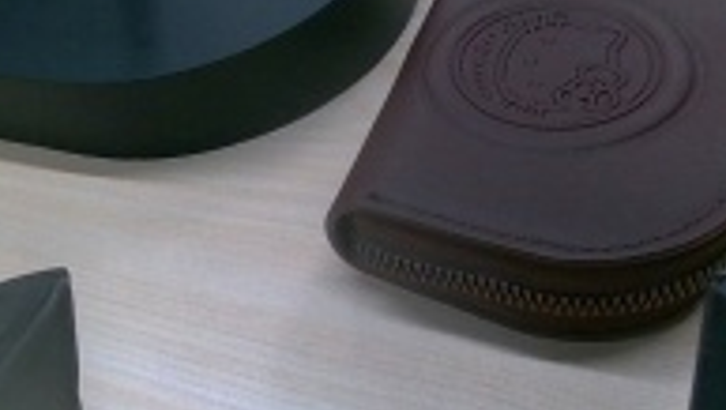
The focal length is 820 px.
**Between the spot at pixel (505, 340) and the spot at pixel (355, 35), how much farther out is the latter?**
Something like 5.6 cm.

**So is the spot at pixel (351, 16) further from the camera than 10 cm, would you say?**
yep

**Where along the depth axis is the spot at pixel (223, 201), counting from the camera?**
22.1 cm from the camera.

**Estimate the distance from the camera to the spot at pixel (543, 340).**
Depth: 17.8 cm.

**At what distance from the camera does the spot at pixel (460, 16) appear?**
The depth is 21.5 cm.

